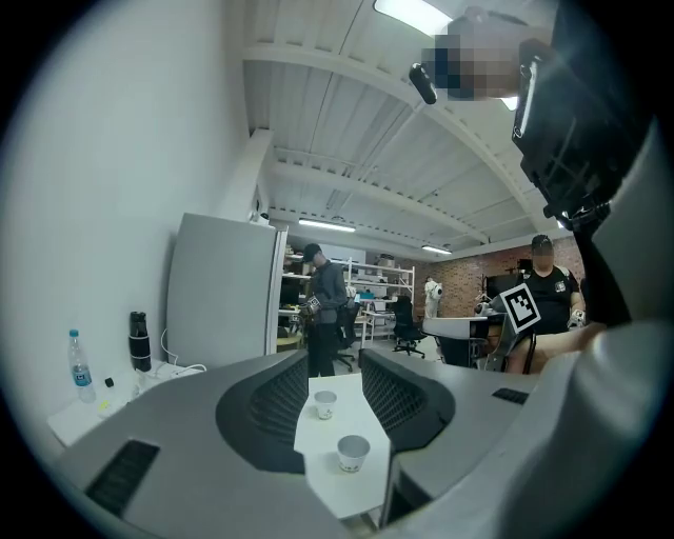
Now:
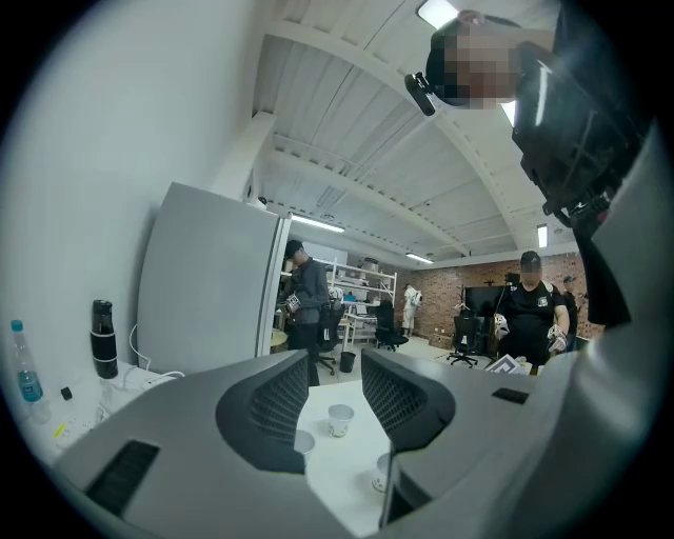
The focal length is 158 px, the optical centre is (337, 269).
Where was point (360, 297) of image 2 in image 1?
[379, 294]
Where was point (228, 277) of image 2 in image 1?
[237, 287]
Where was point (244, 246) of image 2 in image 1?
[249, 261]
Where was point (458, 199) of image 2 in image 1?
[467, 185]
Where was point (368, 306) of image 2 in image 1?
[386, 303]
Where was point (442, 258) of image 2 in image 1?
[461, 248]
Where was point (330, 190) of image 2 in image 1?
[336, 192]
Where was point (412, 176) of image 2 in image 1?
[414, 168]
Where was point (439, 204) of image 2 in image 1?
[448, 193]
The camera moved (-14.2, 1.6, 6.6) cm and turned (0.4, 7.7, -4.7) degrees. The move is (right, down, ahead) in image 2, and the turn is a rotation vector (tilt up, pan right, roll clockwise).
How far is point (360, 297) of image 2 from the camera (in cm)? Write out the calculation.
Same point in image 1: (379, 294)
Lens distortion: small
With the camera's turn undone = (379, 294) rotated by (-0.4, -7.7, 4.7) degrees = (355, 297)
Disparity in x = 355 - 360 = -5 px, too small to triangulate
Estimated depth ~ 462.3 cm
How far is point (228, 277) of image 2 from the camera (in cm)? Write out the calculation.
Same point in image 1: (237, 287)
Lens distortion: too large to triangulate
Estimated depth ~ 55.5 cm
